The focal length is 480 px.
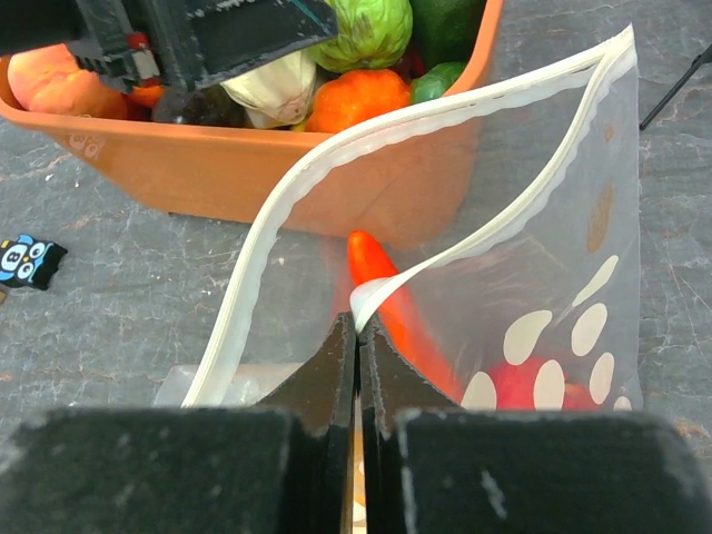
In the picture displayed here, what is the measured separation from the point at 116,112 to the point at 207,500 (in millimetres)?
415

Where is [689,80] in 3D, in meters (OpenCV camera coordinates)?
(0.300, -0.168, 0.424)

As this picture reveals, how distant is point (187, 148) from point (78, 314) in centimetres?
25.1

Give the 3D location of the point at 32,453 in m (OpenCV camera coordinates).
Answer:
(-0.022, 0.013, 0.033)

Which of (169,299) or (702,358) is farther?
(169,299)

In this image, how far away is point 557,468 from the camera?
0.031 meters

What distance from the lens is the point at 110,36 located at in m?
0.175

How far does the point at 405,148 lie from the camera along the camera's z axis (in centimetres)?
19.3

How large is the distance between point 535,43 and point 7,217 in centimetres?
60.8

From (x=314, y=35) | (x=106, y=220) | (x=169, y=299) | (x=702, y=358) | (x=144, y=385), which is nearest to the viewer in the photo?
(x=314, y=35)

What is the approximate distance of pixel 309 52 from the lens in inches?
12.51

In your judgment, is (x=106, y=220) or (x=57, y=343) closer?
(x=57, y=343)

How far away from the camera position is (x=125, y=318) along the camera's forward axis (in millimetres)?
450

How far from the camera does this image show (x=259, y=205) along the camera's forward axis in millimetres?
379

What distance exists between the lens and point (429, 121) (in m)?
0.182

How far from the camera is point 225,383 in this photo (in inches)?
6.55

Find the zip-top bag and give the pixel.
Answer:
[562, 223]

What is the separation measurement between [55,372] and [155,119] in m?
0.262
